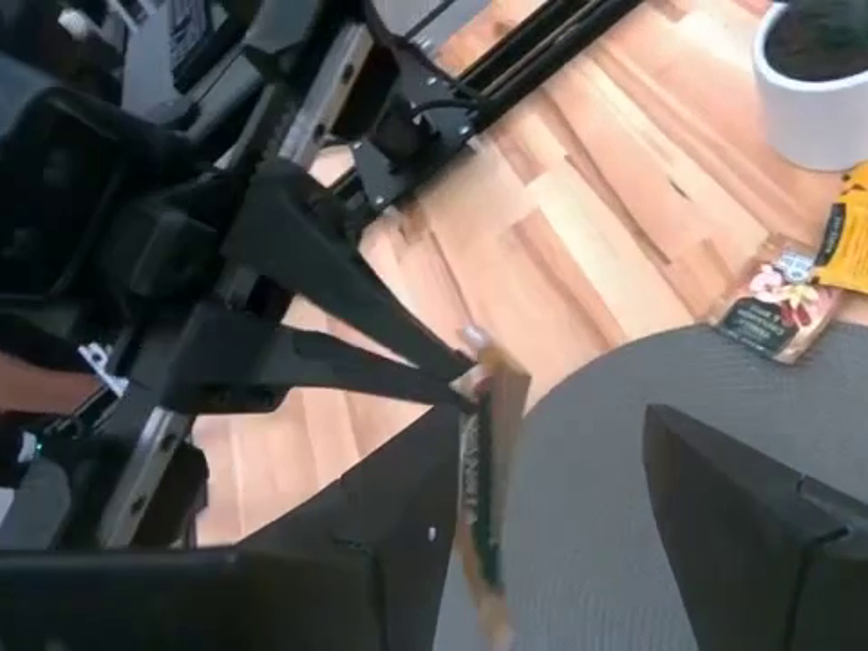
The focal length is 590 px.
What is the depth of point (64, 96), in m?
0.123
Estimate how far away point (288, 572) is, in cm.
3.7
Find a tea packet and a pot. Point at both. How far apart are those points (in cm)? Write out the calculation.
Tea packet: at (773, 313), depth ≈ 34.9 cm
Pot: at (838, 120), depth ≈ 33.6 cm
Gap in the image plane ≈ 11.7 cm
Depth gap = 34.9 - 33.6 = 1.3 cm
Distance = √(gap in the image plane² + depth gap²) = √(11.7² + 1.3²) = 11.8 cm
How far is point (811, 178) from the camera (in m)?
0.379
